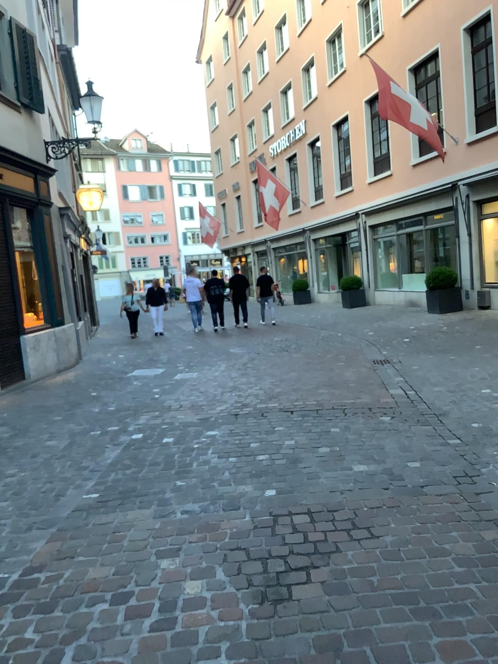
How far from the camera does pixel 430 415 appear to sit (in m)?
4.74

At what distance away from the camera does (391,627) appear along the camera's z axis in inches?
78.4

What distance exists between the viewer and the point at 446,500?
304 cm

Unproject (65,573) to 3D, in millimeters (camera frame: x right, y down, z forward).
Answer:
(-861, 1169, 2617)

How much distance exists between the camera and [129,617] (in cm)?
220

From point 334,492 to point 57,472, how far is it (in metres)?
2.11

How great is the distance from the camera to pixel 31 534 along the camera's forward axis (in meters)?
3.11

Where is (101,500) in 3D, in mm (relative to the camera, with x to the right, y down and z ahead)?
(-918, 1100, 3479)

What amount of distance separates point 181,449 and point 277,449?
777 mm

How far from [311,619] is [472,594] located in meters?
0.65

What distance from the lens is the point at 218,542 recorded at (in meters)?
2.75

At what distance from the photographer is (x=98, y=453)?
14.6 feet

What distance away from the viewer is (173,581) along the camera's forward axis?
7.97 ft

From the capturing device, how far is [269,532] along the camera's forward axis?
2809 mm

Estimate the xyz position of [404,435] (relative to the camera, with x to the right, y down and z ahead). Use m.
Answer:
(1.20, 0.85, 4.27)
